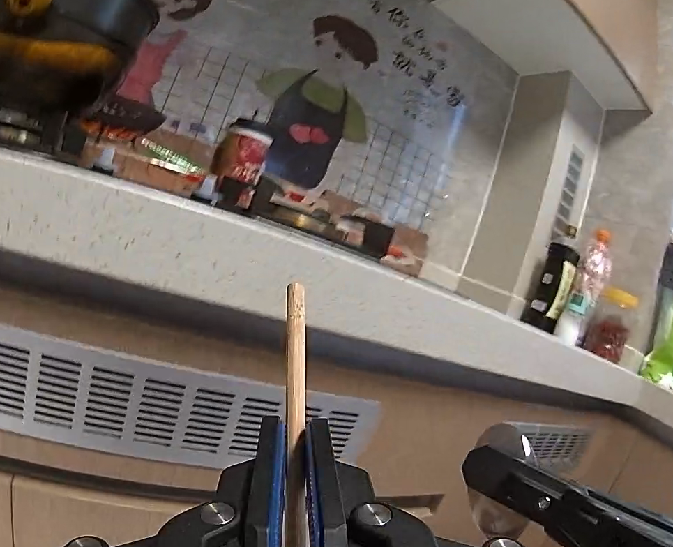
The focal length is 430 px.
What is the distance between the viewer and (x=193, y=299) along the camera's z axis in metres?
0.245

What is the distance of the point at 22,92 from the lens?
337 mm

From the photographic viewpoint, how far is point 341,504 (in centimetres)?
8.1

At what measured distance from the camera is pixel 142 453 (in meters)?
0.271

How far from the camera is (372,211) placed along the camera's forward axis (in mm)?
972

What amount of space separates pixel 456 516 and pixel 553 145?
890mm

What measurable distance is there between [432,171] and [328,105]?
310mm

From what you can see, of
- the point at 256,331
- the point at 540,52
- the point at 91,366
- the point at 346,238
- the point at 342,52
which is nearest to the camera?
the point at 91,366

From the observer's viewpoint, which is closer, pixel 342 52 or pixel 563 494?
pixel 563 494

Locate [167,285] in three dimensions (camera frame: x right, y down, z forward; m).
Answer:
(-0.098, 0.006, 0.237)

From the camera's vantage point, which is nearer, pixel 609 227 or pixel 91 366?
pixel 91 366

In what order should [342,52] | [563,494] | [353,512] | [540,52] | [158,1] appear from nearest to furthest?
[353,512]
[563,494]
[158,1]
[342,52]
[540,52]

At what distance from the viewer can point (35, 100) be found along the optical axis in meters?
0.354

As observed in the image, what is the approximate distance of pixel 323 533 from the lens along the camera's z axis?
7.4cm

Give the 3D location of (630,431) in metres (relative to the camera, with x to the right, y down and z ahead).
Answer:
(0.536, 0.261, 0.598)

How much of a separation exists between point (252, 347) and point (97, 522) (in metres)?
0.202

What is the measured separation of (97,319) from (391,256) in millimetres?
818

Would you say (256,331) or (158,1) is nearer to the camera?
(256,331)

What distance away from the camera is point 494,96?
1.065 metres

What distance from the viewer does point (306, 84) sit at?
0.841m

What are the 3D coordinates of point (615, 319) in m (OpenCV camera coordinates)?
(0.641, 0.088, 0.826)

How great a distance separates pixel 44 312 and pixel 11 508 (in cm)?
17.7

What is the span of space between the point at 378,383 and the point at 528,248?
75.9 centimetres
